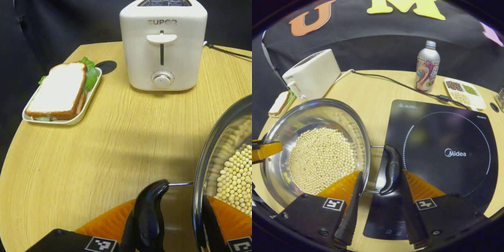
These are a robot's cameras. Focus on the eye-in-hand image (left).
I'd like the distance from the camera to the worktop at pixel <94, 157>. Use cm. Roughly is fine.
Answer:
About 22 centimetres.
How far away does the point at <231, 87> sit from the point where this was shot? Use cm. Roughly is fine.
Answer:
About 26 centimetres.
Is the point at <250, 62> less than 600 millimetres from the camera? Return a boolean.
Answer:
True
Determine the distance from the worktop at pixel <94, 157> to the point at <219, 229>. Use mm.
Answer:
About 182 millimetres.
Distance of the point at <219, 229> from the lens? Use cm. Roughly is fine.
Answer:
About 7 centimetres.
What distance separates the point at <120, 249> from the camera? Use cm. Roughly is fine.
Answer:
About 7 centimetres.
